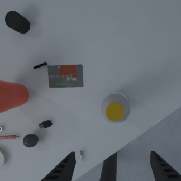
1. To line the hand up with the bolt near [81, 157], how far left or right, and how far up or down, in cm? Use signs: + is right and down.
[-7.9, 16.2]
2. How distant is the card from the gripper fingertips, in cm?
28.0
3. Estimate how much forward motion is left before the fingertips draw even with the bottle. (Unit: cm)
11.8
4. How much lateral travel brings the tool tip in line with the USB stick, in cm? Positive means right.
-16.7
